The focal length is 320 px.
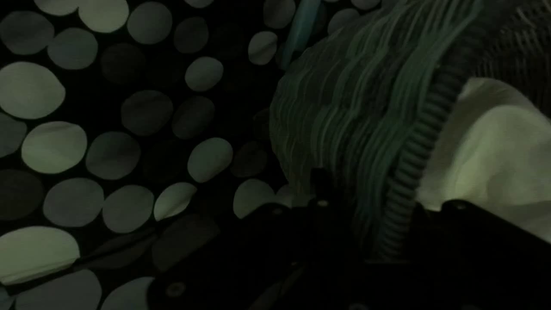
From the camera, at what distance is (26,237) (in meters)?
0.316

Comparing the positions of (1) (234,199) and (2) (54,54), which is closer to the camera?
(2) (54,54)

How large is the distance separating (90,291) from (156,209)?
115 millimetres

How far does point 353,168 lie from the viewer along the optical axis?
0.133m

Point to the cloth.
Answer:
(503, 155)

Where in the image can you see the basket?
[340, 108]

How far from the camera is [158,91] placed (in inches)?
13.04

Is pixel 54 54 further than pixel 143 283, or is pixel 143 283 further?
pixel 143 283

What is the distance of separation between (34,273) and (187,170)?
184 mm

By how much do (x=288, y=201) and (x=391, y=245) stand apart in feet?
1.066

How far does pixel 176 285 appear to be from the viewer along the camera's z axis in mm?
84

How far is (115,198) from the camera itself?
0.339m

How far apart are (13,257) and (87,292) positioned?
8.1 cm

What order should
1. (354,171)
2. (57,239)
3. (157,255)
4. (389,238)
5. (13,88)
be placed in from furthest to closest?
(157,255) > (57,239) > (13,88) > (354,171) > (389,238)

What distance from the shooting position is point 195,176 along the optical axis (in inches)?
14.49

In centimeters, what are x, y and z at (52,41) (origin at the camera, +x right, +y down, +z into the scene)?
(-20.4, -10.5, 28.8)

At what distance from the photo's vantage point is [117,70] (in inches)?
12.30

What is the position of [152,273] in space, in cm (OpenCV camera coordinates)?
(-14.8, 13.9, 37.4)

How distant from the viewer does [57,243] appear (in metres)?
0.328
